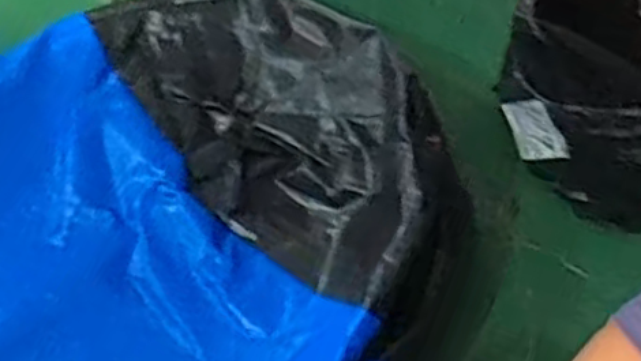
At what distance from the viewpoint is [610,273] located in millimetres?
1028

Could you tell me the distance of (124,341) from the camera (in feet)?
3.135

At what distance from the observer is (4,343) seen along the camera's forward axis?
0.950 metres

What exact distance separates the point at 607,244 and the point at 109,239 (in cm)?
60.2

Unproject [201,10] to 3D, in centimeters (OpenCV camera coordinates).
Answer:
(-16.4, -23.6, 116.9)

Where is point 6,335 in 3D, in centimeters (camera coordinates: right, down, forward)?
(-33.8, 16.6, 95.5)

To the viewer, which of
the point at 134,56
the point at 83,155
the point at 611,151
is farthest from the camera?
the point at 134,56

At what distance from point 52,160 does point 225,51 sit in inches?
10.12

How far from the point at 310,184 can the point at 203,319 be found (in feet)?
0.650

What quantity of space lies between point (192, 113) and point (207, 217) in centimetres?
16.8

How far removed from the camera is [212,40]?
1141 mm

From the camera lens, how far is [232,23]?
44.86 inches

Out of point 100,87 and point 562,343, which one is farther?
point 100,87

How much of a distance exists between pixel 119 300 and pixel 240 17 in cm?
40.5

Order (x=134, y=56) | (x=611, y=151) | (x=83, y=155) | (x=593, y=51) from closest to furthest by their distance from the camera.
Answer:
(x=593, y=51) < (x=611, y=151) < (x=83, y=155) < (x=134, y=56)

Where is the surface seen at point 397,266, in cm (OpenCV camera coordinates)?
(7.9, 8.7, 86.5)

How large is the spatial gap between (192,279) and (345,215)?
18.7 cm

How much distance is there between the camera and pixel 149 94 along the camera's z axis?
113.7 cm

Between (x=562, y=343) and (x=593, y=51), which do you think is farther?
(x=562, y=343)

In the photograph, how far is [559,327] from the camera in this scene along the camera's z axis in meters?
0.978

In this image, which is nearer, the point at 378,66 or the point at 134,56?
the point at 378,66

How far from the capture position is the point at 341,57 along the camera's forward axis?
1044 millimetres

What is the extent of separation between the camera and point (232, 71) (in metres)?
1.115
